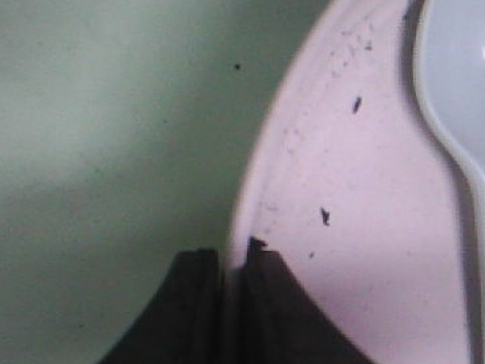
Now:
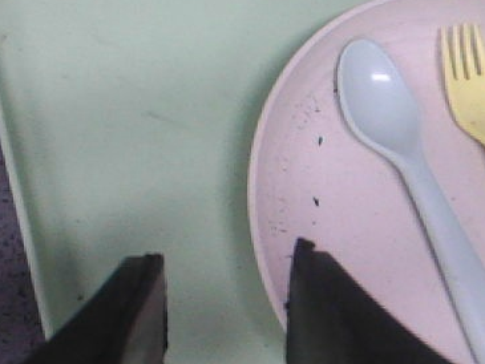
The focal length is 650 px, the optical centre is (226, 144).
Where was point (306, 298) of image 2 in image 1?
on the gripper
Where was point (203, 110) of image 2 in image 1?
[61, 59]
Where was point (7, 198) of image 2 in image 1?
out of view
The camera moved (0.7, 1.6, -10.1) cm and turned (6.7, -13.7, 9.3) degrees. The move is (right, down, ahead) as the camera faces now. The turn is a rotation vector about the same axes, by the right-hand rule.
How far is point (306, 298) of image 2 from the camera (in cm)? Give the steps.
In image 1: it moves with the camera, so can't triangulate
Estimated depth: about 10.7 cm
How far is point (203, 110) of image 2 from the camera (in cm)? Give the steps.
In image 1: (61, 59)
Lens distortion: small
Without the rotation = (61, 59) rotated by (-6.7, 13.7, -9.3) degrees = (215, 151)
Shift in y = 151 - 110 = 41 px
Pixels from centre = 151 - 144 = 7 px
Depth = (focal length * move down - pixels from centre * move ahead) / shift = (650 * 1.6 - 7 * (-10.1)) / 41 = (1040 - (-70.7)) / 41 = 1110.7 / 41 = 27.1 cm
